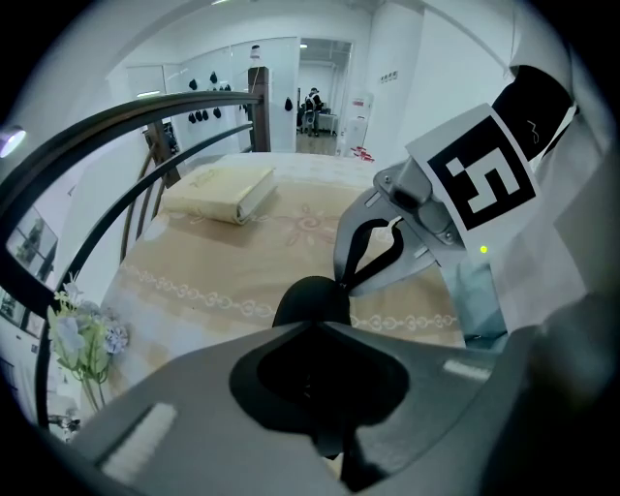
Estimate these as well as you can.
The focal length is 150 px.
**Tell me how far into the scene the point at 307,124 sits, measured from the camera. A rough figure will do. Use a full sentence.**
As far as I can tell, the point at 307,124 is 3.36 m from the camera.

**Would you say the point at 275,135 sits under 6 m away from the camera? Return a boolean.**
True

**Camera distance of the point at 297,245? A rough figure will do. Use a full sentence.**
As far as I can tell, the point at 297,245 is 0.22 m from the camera.

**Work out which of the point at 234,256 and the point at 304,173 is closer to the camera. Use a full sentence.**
Comparing how far the point at 234,256 and the point at 304,173 are from the camera, the nearer is the point at 234,256.

